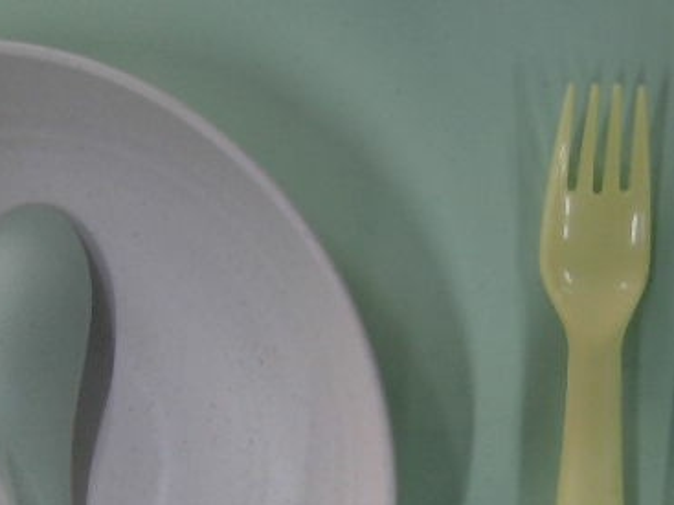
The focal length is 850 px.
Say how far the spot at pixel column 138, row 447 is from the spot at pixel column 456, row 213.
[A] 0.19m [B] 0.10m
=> B
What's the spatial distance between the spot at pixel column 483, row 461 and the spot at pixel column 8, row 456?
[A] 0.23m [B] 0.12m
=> B
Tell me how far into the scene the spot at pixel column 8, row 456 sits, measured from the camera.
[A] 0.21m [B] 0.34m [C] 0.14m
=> A
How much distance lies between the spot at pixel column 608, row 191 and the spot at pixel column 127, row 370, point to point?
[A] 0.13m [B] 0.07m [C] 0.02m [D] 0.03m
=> A
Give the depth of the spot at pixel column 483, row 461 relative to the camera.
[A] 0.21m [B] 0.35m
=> A
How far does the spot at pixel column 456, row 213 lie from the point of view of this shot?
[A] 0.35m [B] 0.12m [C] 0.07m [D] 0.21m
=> D
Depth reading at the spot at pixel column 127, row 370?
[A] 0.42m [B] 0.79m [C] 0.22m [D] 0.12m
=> C
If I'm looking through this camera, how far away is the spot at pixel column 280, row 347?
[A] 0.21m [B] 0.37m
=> A
